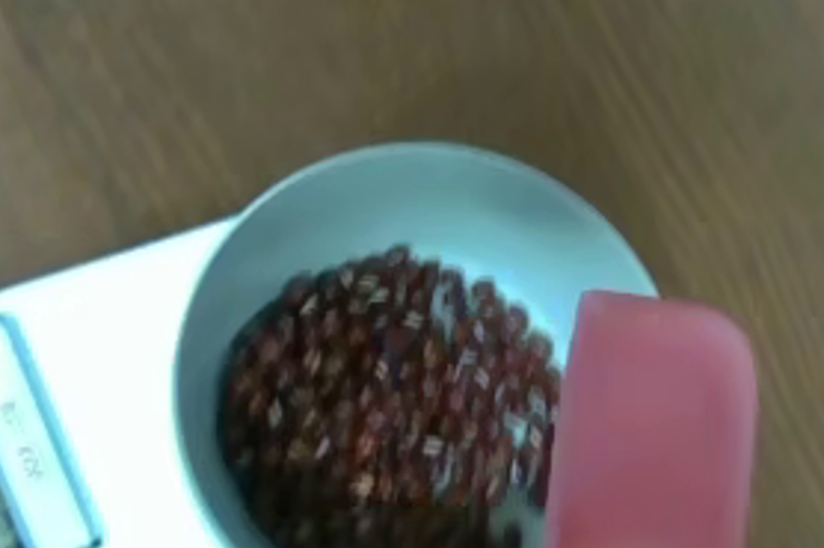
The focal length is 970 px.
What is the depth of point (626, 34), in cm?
35.7
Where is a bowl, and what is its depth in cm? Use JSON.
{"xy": [484, 214], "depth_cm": 25.4}
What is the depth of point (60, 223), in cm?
28.3
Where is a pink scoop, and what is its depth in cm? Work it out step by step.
Location: (656, 430)
Edge pixels: (552, 476), (745, 504)
Apparent size = sqrt((745 - 552)^2 + (504 - 476)^2) = 195 px
Real size ≈ 2.3 cm
Distance from the camera = focal length * real size / apparent size = 970 * 2.3 / 195 = 11.4 cm
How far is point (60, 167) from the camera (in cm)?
28.6
